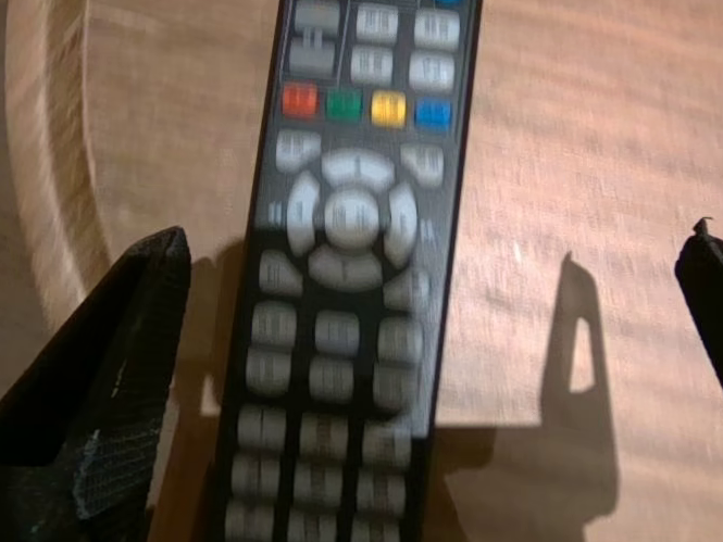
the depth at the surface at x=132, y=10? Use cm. About 19.0 centimetres
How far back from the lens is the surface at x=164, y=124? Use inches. About 7.4 inches
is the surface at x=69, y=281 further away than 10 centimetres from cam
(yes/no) Yes
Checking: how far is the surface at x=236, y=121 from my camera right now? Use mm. About 187 millimetres
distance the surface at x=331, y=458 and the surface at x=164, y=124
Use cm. About 9.8 centimetres
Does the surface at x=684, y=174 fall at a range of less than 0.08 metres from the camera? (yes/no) No
